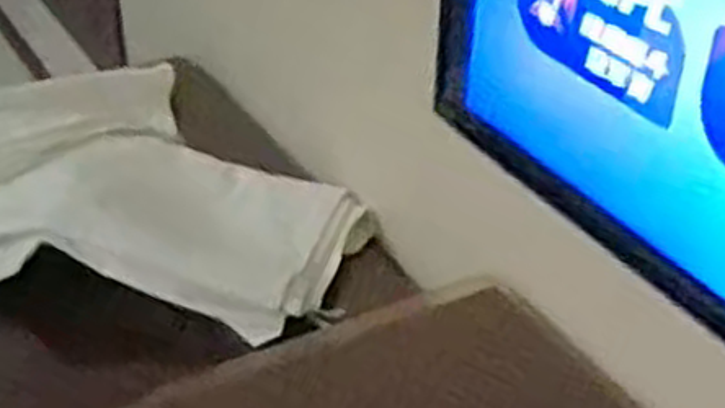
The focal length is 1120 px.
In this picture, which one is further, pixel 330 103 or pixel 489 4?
pixel 330 103

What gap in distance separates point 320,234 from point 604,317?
1.181 ft

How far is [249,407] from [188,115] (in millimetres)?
629

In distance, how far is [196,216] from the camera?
1294 mm

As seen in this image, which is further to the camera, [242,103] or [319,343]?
[242,103]

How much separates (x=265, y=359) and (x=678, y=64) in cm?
51.0

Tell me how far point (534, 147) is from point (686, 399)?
561mm

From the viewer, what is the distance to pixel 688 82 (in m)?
0.65

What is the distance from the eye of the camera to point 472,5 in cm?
82.3

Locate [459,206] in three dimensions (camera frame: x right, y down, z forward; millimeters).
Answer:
(123, 4, 1475)

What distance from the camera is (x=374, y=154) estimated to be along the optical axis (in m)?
1.51

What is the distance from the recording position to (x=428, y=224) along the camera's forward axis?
1.49 m

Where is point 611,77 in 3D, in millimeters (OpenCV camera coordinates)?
(148, -75, 705)

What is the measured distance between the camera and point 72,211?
3.888 ft

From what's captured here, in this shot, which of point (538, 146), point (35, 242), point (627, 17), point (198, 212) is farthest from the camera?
point (198, 212)

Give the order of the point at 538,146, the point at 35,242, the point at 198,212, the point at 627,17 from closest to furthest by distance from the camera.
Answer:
1. the point at 627,17
2. the point at 538,146
3. the point at 35,242
4. the point at 198,212

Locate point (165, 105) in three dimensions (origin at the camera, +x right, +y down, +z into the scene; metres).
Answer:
(-0.269, -0.135, 1.515)

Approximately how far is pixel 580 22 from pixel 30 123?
2.821 feet

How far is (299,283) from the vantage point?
44.81 inches

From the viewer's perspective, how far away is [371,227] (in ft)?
4.26

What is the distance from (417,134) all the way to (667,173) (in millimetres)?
819

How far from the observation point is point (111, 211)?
1242 mm

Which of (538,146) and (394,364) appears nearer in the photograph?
(538,146)
